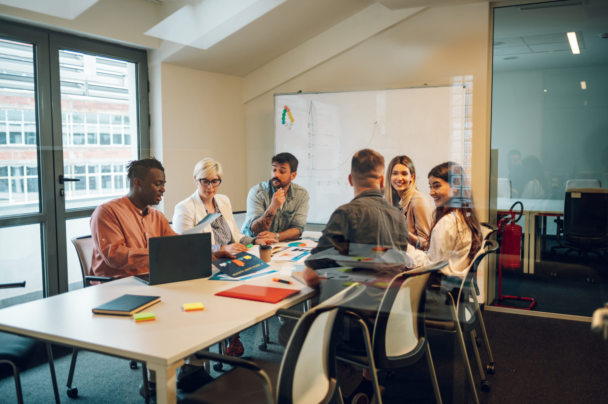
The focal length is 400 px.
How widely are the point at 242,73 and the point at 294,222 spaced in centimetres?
109

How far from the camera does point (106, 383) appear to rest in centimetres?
251

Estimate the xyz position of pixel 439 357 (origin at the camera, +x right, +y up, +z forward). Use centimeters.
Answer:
(94, -108, 279)

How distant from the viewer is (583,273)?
9.91 feet

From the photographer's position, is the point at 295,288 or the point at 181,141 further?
the point at 181,141

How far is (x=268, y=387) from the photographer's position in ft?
4.59

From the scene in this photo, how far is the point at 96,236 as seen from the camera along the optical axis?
7.73 ft

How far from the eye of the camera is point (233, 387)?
5.30 feet

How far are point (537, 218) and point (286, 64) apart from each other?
2232 millimetres

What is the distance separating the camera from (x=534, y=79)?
299cm

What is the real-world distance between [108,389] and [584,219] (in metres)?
3.42

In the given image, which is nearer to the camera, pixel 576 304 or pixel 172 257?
pixel 172 257

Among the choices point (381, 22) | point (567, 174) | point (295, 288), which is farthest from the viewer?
point (567, 174)

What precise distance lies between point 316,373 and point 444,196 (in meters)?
1.46

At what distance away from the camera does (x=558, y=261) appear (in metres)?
3.16

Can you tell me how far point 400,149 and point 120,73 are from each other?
6.17 ft

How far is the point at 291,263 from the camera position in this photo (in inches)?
92.1

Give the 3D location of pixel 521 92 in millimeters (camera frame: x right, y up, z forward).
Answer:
(1616, 815, 2994)

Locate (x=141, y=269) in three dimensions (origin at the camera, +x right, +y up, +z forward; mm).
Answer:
(-961, -398, 2389)

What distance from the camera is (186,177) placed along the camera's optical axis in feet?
8.79

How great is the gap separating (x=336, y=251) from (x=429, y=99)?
45.0 inches

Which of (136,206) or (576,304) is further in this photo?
(576,304)

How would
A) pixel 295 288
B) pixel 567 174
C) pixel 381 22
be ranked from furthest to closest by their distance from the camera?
pixel 567 174 → pixel 381 22 → pixel 295 288
